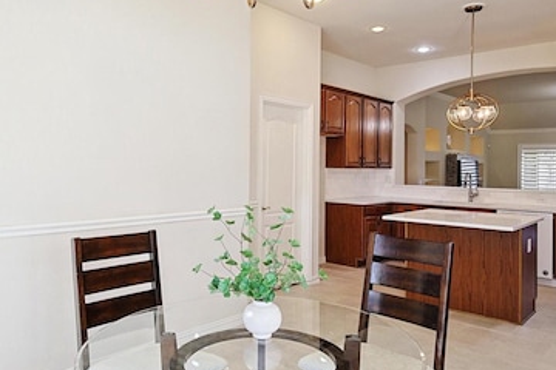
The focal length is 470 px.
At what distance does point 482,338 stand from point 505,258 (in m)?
0.77

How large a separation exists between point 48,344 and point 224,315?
1310 millimetres

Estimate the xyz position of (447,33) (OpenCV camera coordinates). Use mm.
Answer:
(1987, -1801, 5561)

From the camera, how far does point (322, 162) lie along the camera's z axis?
6401mm

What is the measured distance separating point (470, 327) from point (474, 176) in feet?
24.7

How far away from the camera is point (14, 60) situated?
100 inches

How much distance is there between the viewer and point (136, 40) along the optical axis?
3109 millimetres

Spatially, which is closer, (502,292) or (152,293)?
(152,293)

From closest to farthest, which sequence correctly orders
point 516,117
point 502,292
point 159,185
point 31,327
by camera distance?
point 31,327 < point 159,185 < point 502,292 < point 516,117

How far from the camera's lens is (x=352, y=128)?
651cm

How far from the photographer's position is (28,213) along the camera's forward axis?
2.65 metres

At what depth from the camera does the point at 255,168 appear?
4730 mm

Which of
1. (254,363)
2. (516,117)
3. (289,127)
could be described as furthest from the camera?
(516,117)

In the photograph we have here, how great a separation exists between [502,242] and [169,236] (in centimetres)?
281

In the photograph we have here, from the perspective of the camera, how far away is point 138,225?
3191mm

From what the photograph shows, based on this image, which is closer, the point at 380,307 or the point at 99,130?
the point at 380,307

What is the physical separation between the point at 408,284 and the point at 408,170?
724 cm

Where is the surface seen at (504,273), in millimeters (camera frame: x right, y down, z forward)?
(1930, 753, 4145)

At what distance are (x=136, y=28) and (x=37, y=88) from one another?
0.81 m

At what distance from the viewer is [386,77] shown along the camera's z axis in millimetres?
7358

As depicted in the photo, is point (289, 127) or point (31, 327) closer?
point (31, 327)

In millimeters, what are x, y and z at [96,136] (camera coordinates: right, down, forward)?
(-1153, -311, 2926)

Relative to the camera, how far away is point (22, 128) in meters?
2.60
